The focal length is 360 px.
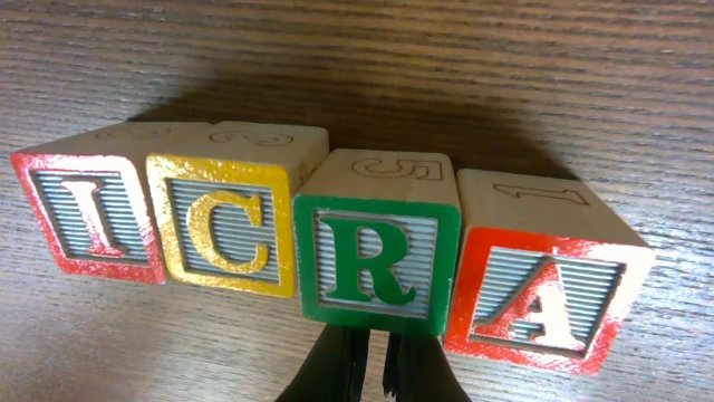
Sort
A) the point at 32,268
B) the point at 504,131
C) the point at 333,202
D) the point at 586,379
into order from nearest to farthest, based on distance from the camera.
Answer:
1. the point at 333,202
2. the point at 504,131
3. the point at 586,379
4. the point at 32,268

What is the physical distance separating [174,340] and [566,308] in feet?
0.433

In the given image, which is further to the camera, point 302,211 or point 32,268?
point 32,268

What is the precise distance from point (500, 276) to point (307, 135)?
0.050 metres

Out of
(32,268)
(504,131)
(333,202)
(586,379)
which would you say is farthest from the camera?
(32,268)

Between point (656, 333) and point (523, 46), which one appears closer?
point (523, 46)

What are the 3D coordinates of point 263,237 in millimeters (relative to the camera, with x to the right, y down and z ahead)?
(-18, 7, 72)

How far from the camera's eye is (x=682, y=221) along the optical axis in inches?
3.35

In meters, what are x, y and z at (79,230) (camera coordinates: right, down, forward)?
(-0.062, 0.007, 0.081)

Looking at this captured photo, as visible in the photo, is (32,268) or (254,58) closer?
(254,58)

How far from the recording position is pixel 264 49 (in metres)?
0.086

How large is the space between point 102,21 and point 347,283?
0.090 metres

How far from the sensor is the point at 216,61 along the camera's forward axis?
0.295 ft

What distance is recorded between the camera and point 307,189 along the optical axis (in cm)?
6.7

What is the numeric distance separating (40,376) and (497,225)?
0.684 ft

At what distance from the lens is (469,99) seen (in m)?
0.083

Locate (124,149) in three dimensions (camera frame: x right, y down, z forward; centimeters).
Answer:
(-4.8, -1.1, 7.5)

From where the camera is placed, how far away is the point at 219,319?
0.417 ft

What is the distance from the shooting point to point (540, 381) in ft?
0.369

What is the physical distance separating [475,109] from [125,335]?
15.0cm

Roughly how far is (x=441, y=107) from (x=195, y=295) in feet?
0.330

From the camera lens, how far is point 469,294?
0.068 metres

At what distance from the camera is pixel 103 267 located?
8.4cm
